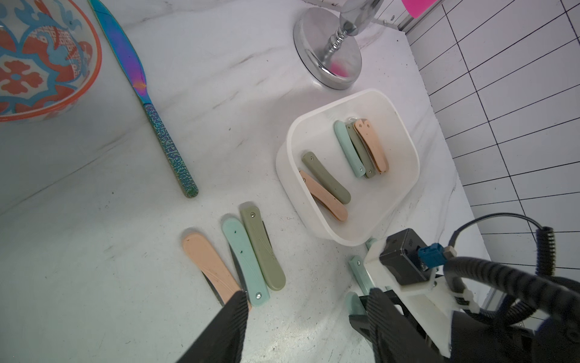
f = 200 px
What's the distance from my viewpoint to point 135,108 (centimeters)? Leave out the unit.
21
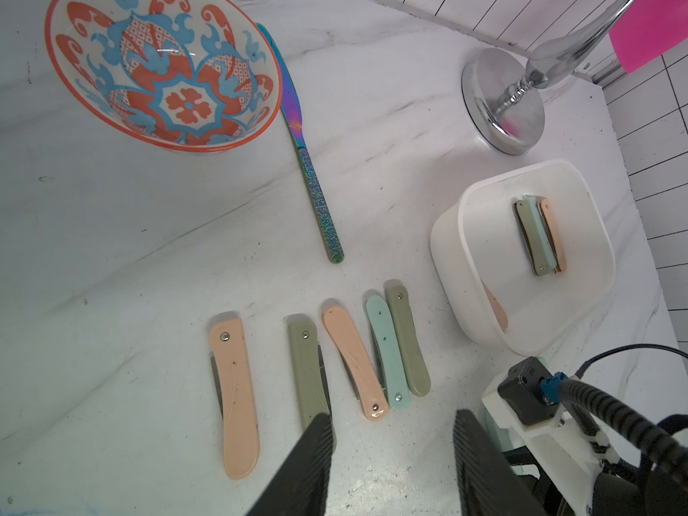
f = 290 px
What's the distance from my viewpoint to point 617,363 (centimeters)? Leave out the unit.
39
